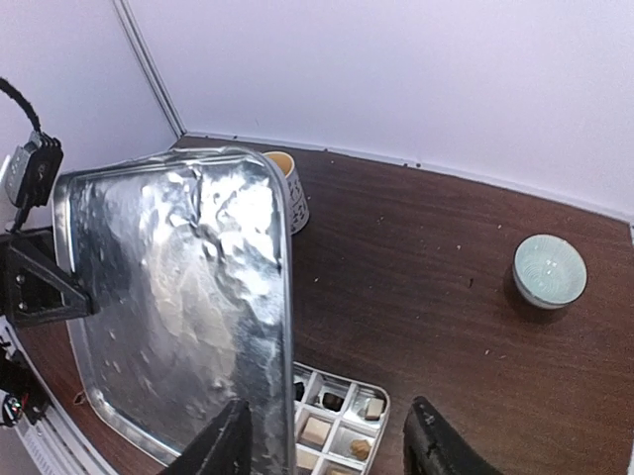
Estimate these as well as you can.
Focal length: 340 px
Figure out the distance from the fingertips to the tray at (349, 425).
27.0 centimetres
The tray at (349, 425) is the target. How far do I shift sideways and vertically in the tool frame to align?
2.7 centimetres right, 22.4 centimetres down
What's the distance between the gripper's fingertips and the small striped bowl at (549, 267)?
44.8 centimetres
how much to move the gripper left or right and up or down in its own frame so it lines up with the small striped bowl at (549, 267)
32.2 centimetres right, 11.7 centimetres down
